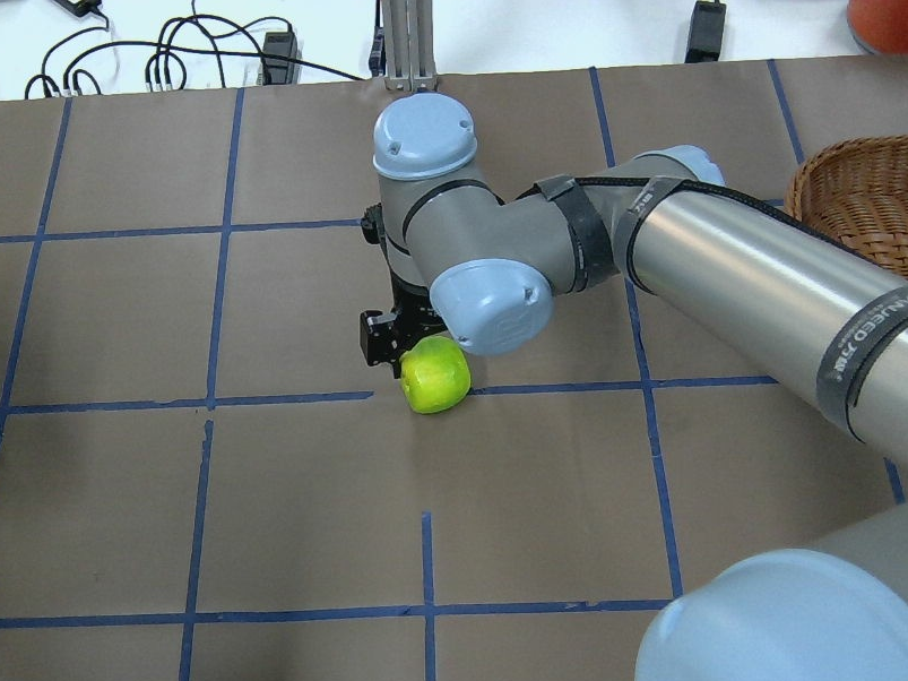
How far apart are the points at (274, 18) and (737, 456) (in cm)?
97.0
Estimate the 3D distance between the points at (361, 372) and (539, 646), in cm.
35.2
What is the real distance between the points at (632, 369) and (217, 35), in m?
0.84
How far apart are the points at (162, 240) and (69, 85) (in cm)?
36.5
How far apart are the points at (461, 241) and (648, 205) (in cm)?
12.5
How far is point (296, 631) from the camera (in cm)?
78.4
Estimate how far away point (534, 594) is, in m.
0.79
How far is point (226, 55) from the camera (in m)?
1.20
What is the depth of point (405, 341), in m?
0.80
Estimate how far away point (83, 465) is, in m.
0.87
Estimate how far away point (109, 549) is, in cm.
83.0
